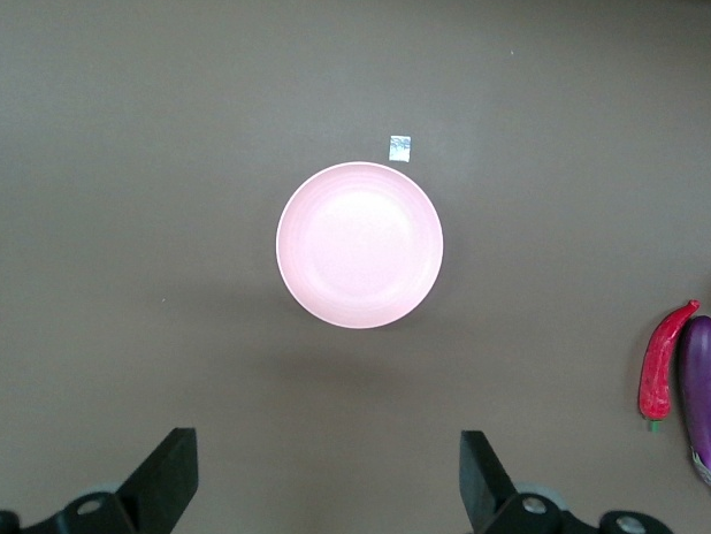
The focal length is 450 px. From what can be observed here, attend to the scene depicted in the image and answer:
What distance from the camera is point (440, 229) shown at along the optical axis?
0.525 m

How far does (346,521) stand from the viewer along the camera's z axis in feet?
1.951

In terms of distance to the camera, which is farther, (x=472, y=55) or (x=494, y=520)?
(x=472, y=55)

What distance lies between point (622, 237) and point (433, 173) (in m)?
0.250

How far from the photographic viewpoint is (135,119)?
53.7cm

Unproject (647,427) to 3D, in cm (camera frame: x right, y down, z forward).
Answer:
(38.4, 21.1, 57.7)

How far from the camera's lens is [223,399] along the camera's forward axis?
57.7 centimetres

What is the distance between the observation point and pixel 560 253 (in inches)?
21.70

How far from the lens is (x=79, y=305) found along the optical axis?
1.851 feet

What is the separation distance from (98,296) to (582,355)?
24.49 inches

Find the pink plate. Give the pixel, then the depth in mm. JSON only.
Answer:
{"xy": [360, 245], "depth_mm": 547}

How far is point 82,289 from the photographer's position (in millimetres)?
562

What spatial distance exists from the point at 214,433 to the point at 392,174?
1.324 ft

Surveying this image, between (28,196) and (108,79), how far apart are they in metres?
0.176

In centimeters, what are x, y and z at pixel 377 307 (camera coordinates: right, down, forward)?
(2.8, 5.0, 54.7)

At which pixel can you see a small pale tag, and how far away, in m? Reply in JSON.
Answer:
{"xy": [399, 147], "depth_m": 0.539}

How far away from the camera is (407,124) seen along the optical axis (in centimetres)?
53.5
